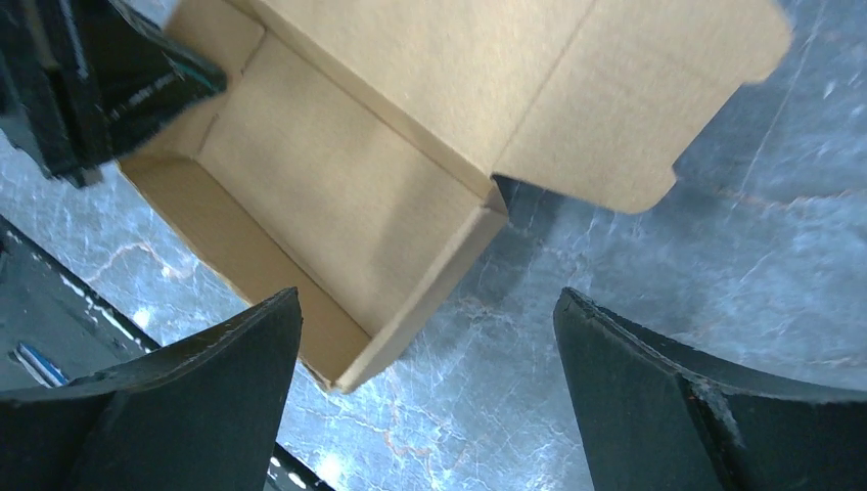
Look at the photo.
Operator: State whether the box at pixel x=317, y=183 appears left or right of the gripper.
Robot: left
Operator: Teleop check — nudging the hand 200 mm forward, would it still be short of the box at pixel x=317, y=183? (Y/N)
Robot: N
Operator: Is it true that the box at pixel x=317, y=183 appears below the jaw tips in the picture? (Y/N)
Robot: N
